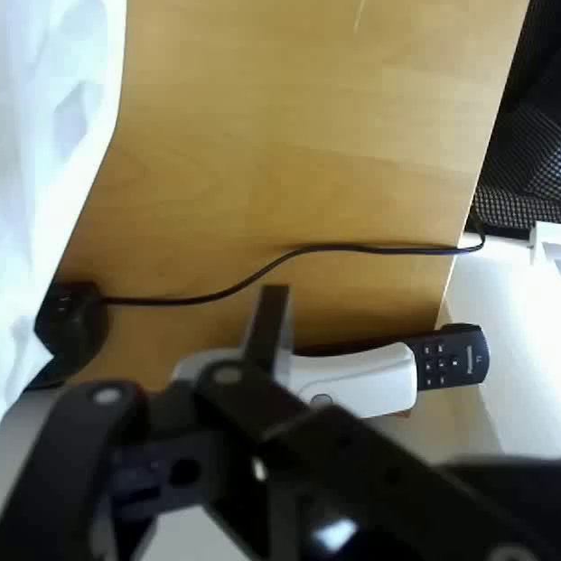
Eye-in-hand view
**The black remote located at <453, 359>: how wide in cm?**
Probably around 6 centimetres.

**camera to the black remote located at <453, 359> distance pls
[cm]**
It's about 50 centimetres away.

